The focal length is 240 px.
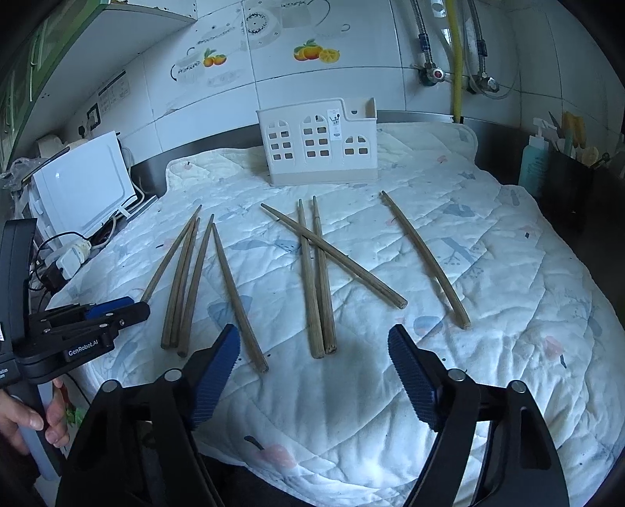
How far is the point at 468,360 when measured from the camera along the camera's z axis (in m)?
0.11

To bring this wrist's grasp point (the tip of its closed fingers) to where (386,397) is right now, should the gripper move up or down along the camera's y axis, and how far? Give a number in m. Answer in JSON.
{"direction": "down", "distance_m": 0.035}

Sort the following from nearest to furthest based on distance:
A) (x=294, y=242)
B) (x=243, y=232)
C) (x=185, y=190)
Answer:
(x=294, y=242) < (x=243, y=232) < (x=185, y=190)

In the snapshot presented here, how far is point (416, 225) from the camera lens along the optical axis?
24.4cm

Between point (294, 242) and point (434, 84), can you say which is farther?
point (434, 84)

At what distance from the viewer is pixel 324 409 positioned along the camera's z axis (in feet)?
0.37

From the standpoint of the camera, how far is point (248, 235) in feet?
0.90

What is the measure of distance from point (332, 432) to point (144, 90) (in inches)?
32.67

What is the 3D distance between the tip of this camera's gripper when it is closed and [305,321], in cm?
3.6

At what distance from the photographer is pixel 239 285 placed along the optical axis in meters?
0.21

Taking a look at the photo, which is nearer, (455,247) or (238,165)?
(455,247)

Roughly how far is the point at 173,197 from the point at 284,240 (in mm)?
406

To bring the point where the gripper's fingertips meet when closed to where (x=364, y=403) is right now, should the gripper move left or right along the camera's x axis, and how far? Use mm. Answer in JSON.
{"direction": "right", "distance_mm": 27}

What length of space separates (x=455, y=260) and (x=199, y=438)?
24.6cm

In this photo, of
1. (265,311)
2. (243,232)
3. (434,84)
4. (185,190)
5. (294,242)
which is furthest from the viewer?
(185,190)

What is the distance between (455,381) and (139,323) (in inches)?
9.52

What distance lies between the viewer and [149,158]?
1.824 feet

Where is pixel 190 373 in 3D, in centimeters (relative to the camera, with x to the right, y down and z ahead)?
(-4.4, 3.9, 7.2)

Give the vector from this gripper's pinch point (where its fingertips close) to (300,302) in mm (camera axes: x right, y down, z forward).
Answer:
(-9, -9, 50)

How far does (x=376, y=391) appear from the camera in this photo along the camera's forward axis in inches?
4.54

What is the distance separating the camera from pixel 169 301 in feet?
0.65

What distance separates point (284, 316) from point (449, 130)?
19.88 inches

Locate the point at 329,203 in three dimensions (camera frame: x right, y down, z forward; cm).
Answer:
(2.3, -8.2, 31.3)

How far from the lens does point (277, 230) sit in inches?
10.74

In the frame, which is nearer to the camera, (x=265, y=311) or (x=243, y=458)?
(x=243, y=458)

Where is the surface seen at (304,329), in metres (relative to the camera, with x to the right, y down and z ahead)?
(-0.005, 0.043, 0.159)

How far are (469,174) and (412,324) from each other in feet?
1.29
